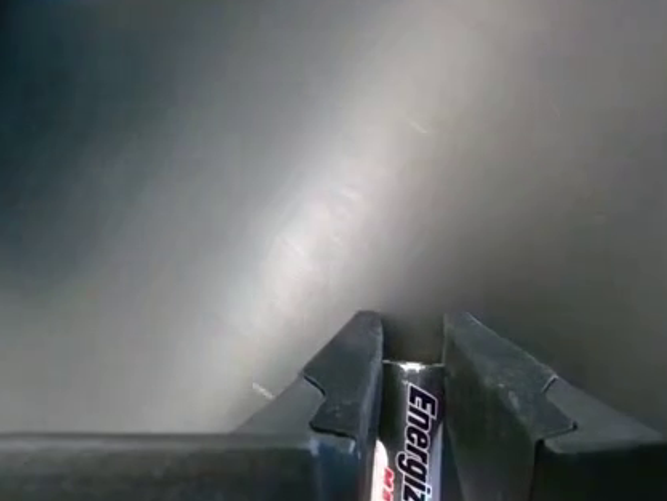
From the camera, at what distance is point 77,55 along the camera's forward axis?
0.14 metres

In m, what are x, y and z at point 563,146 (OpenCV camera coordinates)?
(0.047, -0.021, 0.102)

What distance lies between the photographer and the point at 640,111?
0.324 ft

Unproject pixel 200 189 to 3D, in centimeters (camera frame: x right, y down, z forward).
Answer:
(-3.1, -1.4, 12.3)

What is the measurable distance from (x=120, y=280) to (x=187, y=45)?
0.06 m

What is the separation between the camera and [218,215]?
0.12 meters

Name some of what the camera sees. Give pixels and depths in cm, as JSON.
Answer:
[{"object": "battery", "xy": [410, 450], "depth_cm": 9.6}]

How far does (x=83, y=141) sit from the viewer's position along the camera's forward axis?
0.13 metres

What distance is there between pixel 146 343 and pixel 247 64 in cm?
7.0

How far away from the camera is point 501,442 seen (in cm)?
6.7

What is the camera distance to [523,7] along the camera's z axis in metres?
0.11

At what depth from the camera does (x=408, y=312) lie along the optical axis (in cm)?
10.7

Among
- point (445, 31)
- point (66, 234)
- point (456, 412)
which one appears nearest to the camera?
point (456, 412)

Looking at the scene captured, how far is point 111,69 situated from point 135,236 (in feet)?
0.14

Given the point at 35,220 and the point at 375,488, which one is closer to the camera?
the point at 375,488

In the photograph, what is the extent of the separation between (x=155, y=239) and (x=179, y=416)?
4.1 centimetres

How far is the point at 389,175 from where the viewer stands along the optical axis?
0.11 meters

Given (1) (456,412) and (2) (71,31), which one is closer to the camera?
(1) (456,412)
